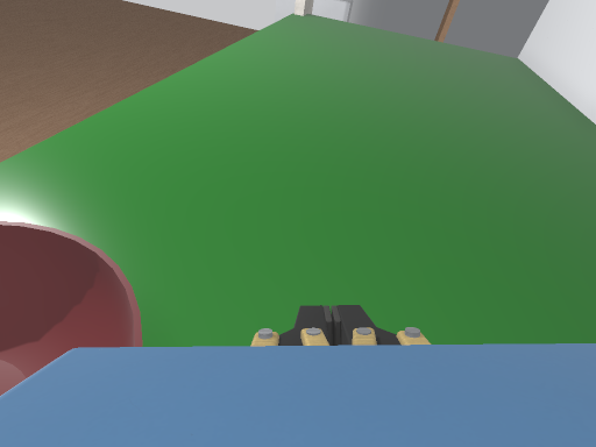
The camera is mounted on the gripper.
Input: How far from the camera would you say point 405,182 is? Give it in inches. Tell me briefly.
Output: Roughly 14.5 in from the viewpoint.
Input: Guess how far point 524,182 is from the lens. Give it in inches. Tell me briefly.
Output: Somewhere near 16.2 in.
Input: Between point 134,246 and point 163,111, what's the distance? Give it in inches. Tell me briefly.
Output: Best guess: 9.5 in.
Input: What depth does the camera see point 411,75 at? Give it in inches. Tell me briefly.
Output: 28.2 in.
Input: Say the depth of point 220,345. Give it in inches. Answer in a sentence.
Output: It's about 7.7 in away.
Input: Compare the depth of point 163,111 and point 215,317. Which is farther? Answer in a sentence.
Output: Point 163,111 is further away.
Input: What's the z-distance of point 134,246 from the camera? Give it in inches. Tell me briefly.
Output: Around 9.6 in.
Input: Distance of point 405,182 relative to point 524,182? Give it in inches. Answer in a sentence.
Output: The distance is about 6.8 in.
